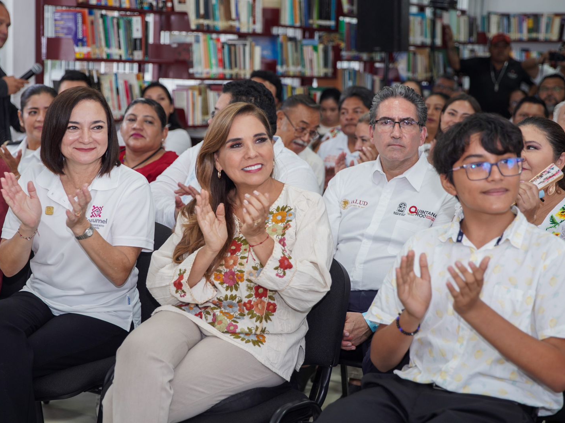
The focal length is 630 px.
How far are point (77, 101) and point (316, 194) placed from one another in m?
0.95

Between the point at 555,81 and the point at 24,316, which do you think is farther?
the point at 555,81

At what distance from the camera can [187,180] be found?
3.17 meters

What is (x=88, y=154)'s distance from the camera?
228cm

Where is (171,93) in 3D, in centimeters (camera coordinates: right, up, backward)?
(-104, 111, -594)

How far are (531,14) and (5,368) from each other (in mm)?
9510

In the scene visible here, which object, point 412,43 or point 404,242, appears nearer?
point 404,242

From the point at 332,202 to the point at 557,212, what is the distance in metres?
0.89

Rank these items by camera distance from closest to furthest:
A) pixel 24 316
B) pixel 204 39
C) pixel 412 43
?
1. pixel 24 316
2. pixel 204 39
3. pixel 412 43

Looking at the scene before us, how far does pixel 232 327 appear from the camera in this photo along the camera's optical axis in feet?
6.36

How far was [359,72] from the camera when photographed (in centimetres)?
780

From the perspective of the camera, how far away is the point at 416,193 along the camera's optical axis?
2493 millimetres

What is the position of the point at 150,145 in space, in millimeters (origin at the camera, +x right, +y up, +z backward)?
(-781, 396, -3749)

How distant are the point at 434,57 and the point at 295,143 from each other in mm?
5123

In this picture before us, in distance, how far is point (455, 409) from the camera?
1528mm

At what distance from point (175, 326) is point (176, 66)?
168 inches

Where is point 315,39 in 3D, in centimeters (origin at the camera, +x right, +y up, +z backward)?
(37, 198, -722)

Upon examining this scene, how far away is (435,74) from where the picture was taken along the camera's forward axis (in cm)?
868

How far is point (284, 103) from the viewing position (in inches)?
179

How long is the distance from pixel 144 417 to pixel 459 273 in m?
0.93

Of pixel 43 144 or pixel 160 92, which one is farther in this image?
pixel 160 92

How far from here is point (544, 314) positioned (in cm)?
151

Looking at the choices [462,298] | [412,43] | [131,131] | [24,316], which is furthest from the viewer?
[412,43]
